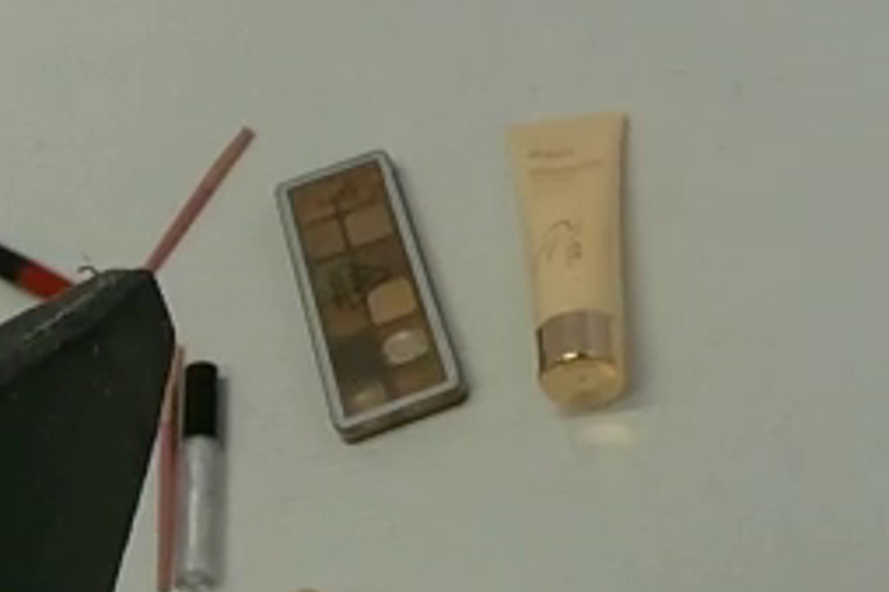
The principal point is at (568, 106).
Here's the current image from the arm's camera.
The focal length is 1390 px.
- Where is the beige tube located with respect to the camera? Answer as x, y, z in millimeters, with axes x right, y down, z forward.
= (1, 58, 532)
